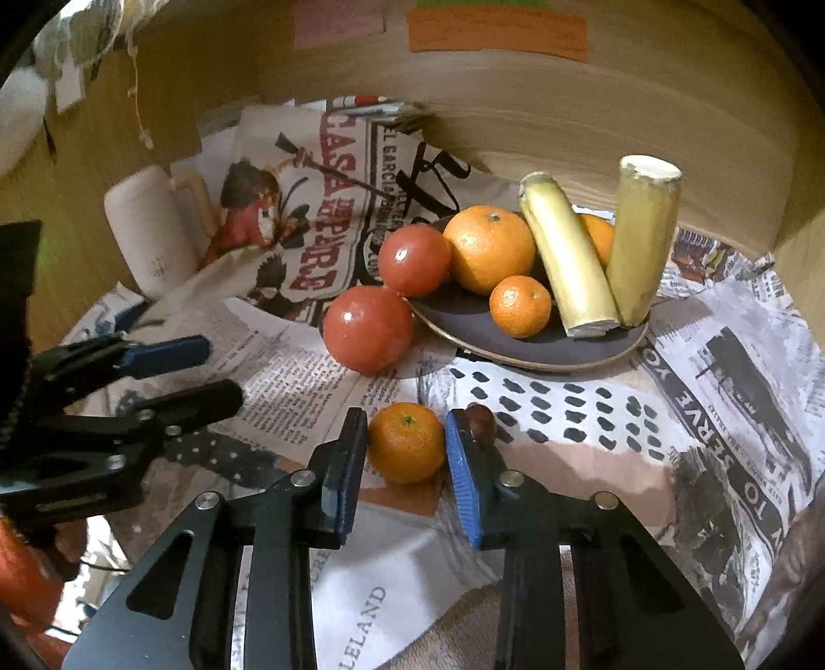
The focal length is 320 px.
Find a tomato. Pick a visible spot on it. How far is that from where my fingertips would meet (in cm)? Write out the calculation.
Where the fingertips would meet: pixel (406, 429), depth: about 12.9 cm
Tomato: pixel (414, 259), depth: about 17.8 cm
Ahead = object depth - fingertip depth = 17.8 - 12.9 = 4.9 cm
Right of the fingertips: about 0.5 cm
Down from the fingertips: about -8.3 cm
Total distance = sqrt(ahead^2 + right^2 + down^2) = sqrt(4.9^2 + 0.5^2 + (-8.3)^2) = 9.7 cm
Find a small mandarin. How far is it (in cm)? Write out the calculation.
Location: (520, 305)
Edge pixels: (499, 282), (542, 330)
Apparent size = sqrt((542 - 499)^2 + (330 - 282)^2) = 64 px
Actual size: about 3.7 cm
Depth = focal length * actual size / apparent size = 320 * 3.7 / 64 = 18.5 cm
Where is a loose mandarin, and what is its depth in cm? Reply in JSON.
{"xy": [406, 442], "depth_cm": 11.8}
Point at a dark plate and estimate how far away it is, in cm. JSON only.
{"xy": [542, 348], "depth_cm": 17.3}
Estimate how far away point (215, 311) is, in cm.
22.2
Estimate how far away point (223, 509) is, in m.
0.062
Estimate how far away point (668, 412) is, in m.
0.139
